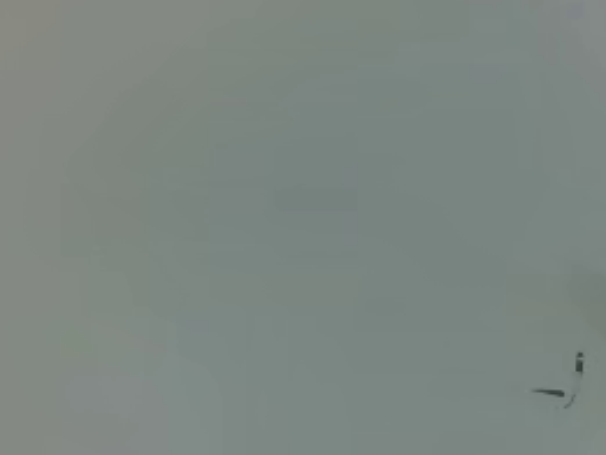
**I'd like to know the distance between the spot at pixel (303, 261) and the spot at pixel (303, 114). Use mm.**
about 59 mm

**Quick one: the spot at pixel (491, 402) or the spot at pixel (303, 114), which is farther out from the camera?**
the spot at pixel (303, 114)

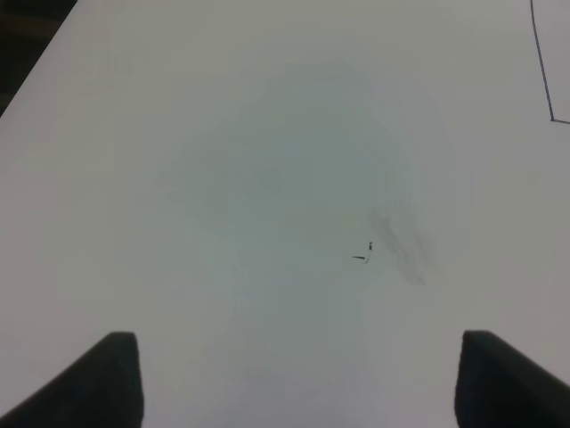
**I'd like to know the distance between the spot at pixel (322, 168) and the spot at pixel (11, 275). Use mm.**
about 248 mm

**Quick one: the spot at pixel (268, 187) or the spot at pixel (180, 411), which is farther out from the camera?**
the spot at pixel (268, 187)

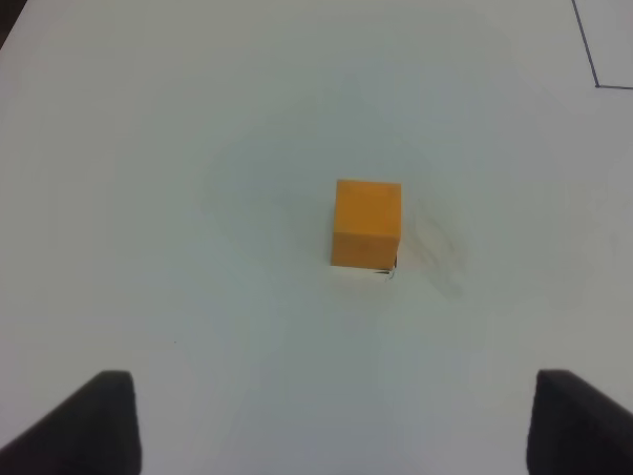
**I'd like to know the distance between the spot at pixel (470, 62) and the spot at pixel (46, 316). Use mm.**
about 366 mm

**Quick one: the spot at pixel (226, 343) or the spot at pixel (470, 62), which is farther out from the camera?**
the spot at pixel (470, 62)

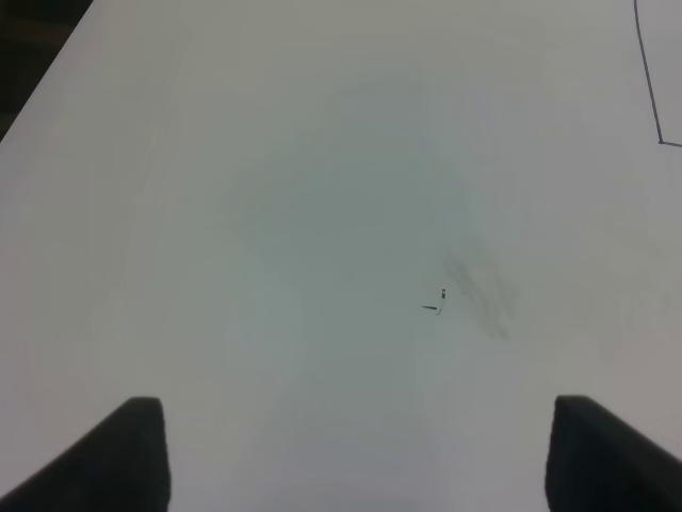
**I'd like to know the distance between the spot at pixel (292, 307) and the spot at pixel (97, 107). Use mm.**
about 228 mm

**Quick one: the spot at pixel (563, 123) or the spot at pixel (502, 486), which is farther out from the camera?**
the spot at pixel (563, 123)

